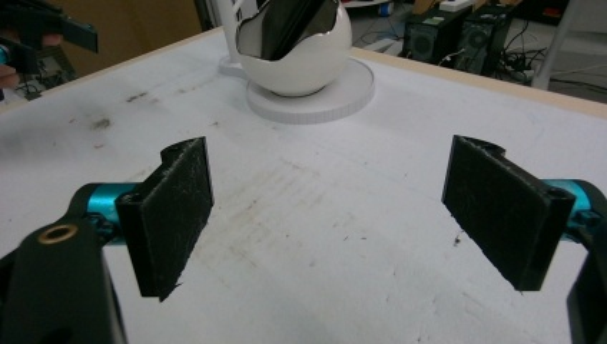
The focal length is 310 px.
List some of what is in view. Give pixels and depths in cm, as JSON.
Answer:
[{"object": "cup", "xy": [297, 65], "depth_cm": 32.1}]

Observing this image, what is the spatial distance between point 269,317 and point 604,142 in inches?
13.04

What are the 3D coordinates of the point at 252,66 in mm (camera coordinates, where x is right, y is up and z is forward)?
(-56, 115, 342)

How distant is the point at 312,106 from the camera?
0.355 meters

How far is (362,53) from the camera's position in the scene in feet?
1.754

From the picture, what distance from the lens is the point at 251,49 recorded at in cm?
34.9

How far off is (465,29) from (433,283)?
1.628 metres

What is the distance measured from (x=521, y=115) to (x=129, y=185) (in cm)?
37.3

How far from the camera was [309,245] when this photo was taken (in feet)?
0.755

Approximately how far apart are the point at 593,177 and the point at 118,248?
38.9 centimetres

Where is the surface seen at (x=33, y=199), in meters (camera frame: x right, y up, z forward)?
(-0.261, -0.028, 0.299)

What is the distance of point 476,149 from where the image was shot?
92mm

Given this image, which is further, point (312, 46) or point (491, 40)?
point (491, 40)

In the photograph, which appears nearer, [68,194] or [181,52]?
[68,194]

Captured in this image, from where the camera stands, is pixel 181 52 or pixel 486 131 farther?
pixel 181 52

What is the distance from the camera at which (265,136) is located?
341 millimetres

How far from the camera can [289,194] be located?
0.273 meters

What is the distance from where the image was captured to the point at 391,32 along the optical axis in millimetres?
2449
